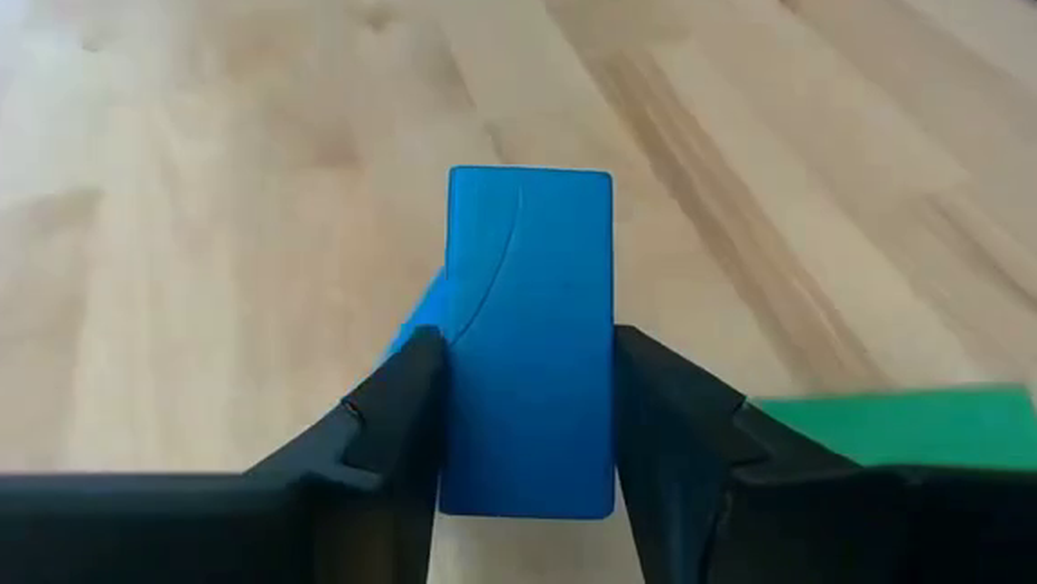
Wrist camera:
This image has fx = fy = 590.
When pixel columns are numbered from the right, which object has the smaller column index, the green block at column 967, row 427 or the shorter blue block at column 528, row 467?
the green block
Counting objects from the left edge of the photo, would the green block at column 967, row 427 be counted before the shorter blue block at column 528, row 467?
no
